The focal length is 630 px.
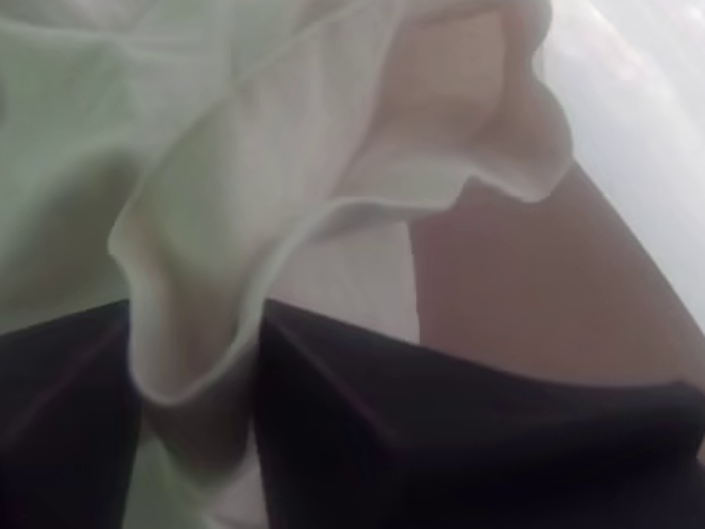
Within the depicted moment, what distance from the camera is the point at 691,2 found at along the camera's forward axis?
340mm

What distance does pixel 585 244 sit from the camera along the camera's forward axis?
0.23m

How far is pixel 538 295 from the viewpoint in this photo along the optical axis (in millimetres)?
217

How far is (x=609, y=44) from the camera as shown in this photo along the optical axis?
0.33m

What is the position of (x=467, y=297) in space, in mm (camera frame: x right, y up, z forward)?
(39, -12, 209)

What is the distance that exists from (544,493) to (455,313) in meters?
0.16

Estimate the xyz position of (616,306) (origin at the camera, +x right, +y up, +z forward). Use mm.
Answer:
(102, -19, 225)

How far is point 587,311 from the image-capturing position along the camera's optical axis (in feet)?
0.73

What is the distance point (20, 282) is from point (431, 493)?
0.13 metres

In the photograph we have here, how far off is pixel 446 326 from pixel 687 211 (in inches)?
8.74

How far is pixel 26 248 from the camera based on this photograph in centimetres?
14.0

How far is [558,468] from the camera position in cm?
4.5

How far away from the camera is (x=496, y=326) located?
21.0 cm

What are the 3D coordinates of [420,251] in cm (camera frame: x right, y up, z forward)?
(2.3, 0.4, 20.8)

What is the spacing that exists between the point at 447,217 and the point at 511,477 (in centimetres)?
17.3

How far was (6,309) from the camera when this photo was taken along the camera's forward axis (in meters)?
0.14

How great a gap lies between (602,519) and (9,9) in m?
0.20
